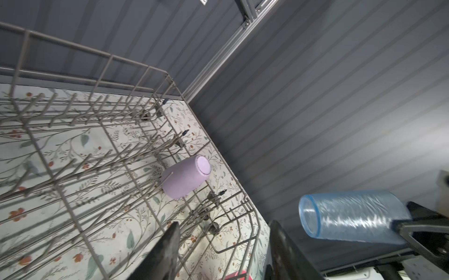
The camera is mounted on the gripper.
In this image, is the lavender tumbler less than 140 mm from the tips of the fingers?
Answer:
no
